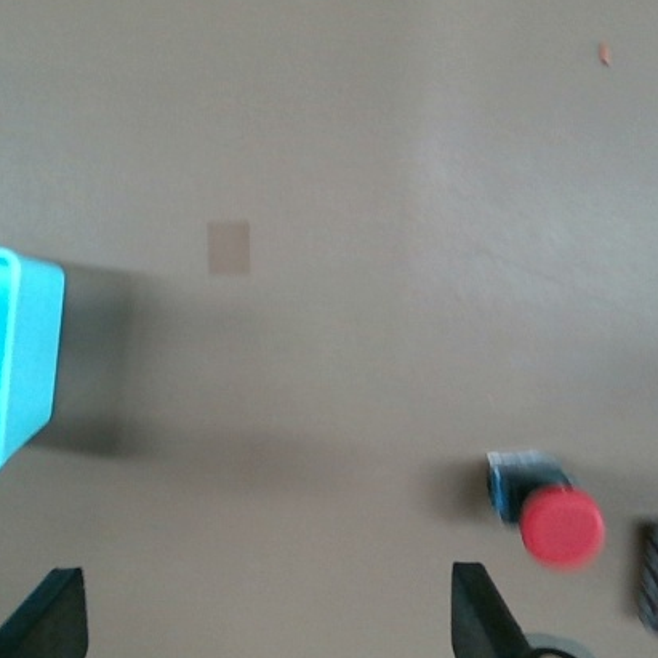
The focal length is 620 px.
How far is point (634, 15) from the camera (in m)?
0.330
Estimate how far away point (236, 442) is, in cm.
36.8
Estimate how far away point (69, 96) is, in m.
0.341
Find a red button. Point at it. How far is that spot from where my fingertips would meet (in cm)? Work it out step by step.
Where the fingertips would meet: at (271, 579), depth: about 16.4 cm
Red button: at (559, 522), depth: about 29.8 cm
Forward = object depth - fingertip depth = 29.8 - 16.4 = 13.4 cm
Right of the fingertips: about 13.0 cm
Down from the fingertips: about 2.4 cm
Straight-line distance = sqrt(forward^2 + right^2 + down^2) = sqrt(13.4^2 + 13.0^2 + 2.4^2) = 18.8 cm
